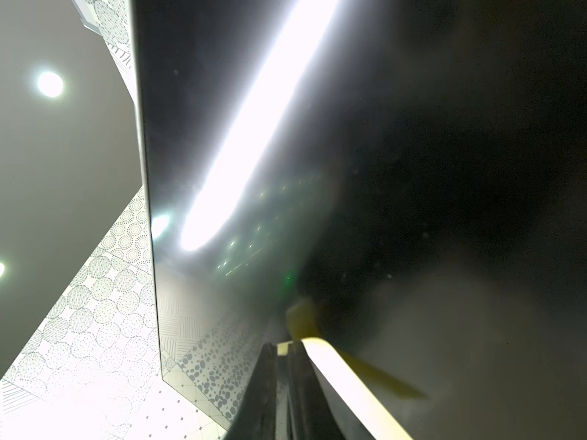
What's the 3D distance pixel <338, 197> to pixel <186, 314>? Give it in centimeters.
14.2 cm

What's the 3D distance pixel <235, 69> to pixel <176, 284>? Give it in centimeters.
12.0 cm

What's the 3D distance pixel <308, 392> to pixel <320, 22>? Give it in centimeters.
8.4 cm

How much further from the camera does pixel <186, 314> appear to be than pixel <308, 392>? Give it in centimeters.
My estimate is 8.9 cm.

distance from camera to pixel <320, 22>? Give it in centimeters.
Somewhere near 4.5 cm.

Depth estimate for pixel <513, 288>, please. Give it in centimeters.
Depth: 6.0 cm.

